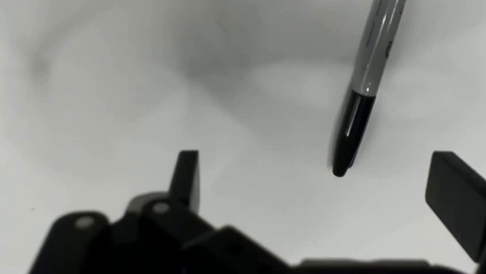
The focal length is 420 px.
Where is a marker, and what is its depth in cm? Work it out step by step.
Location: (377, 42)
Endpoints: (361, 36), (391, 46)
Span in the image = √((391 - 361)² + (46 - 36)²) = 32 px
Real span ≈ 1.6 cm
Depth = focal length × real span / span in the image = 420 × 1.6 / 32 = 21.0 cm
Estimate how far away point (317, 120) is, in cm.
23.9
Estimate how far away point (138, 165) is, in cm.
25.4
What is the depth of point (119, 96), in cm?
23.7
